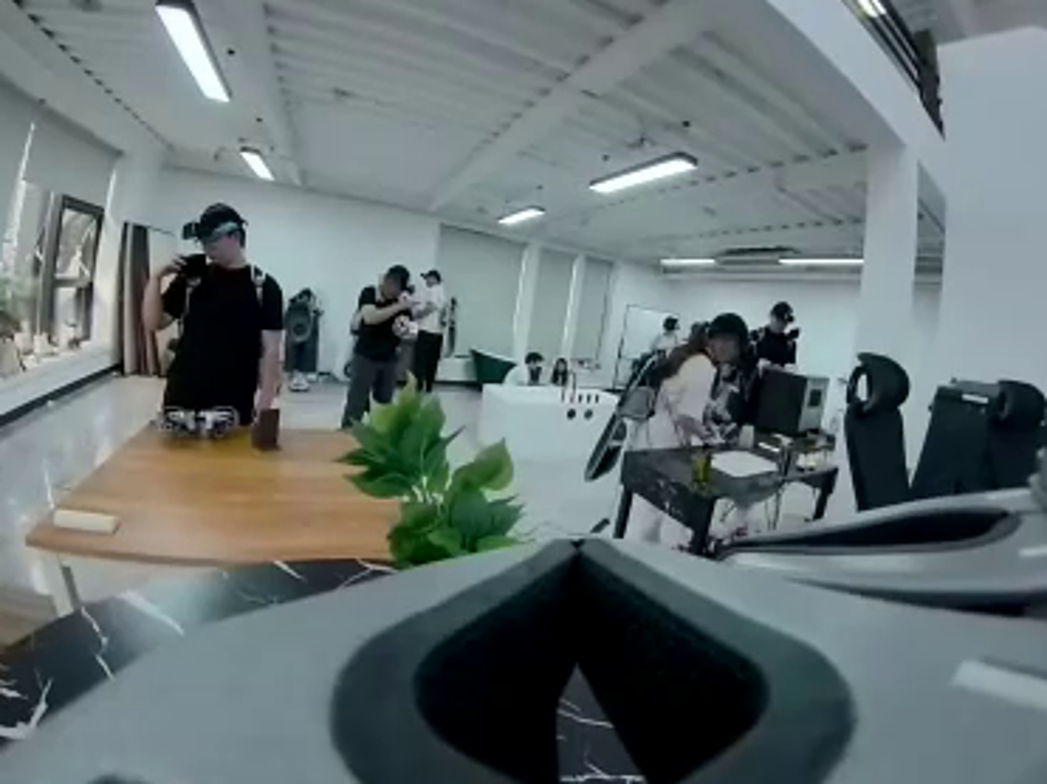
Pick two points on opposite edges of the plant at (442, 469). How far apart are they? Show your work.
Real span ≈ 18.0 cm
Opposite edges: (360, 487), (509, 455)
Span in the image = √((509 − 360)² + (487 − 455)²) = 152 px
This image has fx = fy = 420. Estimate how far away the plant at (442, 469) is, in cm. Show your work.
Distance from the camera = focal length × real span ÷ span in the image = 420 × 18.0 ÷ 152 = 49.7 cm
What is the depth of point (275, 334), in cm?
172.4
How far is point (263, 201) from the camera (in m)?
4.35
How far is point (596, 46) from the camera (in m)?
2.05
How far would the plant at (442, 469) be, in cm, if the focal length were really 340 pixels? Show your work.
Distance from the camera = focal length × real span ÷ span in the image = 340 × 18.0 ÷ 152 = 40.3 cm
